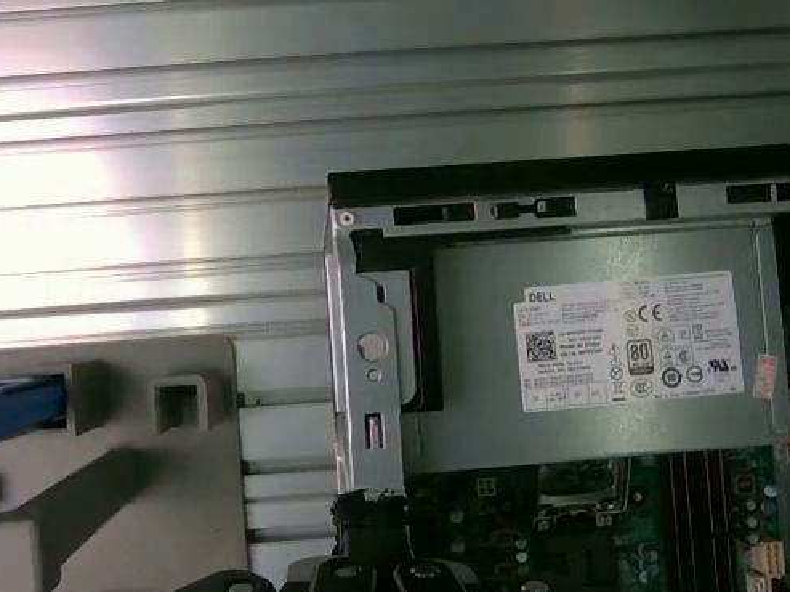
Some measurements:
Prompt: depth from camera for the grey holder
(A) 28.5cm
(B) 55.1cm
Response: (A) 28.5cm

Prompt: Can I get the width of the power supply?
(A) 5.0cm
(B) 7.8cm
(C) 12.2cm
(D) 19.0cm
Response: (B) 7.8cm

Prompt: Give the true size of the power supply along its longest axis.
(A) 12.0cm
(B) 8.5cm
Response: (A) 12.0cm

